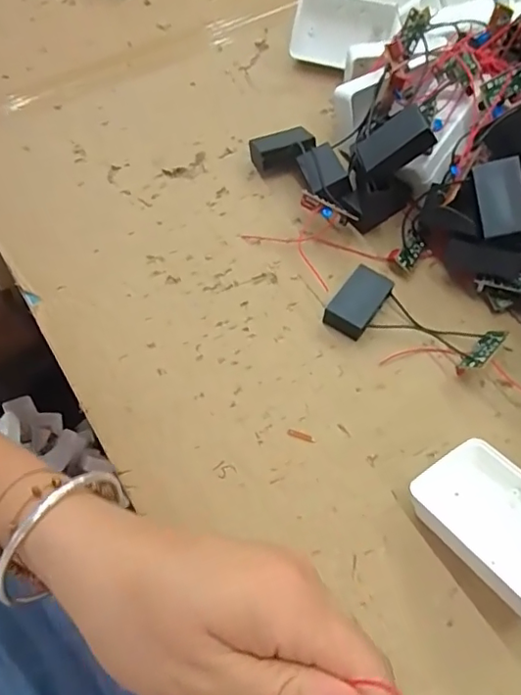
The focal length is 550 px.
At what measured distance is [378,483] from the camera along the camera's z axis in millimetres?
329

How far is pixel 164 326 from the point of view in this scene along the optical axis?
1.260 feet

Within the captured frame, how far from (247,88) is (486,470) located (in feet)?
1.304

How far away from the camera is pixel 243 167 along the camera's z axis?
46.6 centimetres

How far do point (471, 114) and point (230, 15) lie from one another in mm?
313

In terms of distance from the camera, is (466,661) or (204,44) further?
(204,44)

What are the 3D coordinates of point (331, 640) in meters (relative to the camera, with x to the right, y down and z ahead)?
(0.021, 0.088, 0.162)

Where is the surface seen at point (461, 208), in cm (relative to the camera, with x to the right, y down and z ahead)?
(13.4, -9.3, 37.1)

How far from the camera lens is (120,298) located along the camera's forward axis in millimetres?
393

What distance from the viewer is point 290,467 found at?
33.2 centimetres

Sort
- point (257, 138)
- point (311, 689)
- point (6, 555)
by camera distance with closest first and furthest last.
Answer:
point (311, 689)
point (6, 555)
point (257, 138)

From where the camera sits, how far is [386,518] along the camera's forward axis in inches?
12.52

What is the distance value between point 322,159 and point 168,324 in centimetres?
19.0

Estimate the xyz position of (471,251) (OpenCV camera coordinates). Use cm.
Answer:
(14.2, -6.5, 37.3)

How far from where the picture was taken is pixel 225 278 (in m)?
0.403

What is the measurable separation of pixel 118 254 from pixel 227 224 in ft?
0.286

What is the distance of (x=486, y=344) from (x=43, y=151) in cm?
38.9

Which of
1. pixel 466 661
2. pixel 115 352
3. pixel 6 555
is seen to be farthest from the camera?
pixel 115 352

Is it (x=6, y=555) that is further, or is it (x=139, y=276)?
(x=139, y=276)

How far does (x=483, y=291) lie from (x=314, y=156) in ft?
0.564

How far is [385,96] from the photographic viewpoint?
1.338 feet

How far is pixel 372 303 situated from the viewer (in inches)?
14.76

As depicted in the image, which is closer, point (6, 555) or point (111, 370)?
point (6, 555)
